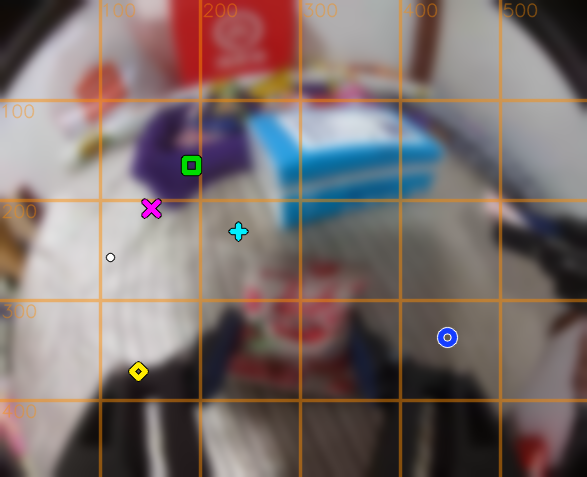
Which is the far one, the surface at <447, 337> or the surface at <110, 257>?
surface at <110, 257>
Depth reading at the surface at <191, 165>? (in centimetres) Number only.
17.2
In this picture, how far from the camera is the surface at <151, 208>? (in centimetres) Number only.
18.2
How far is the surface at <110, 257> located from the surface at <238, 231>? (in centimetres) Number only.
11.9
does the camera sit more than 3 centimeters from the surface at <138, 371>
yes
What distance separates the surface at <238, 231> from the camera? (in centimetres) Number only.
16.2
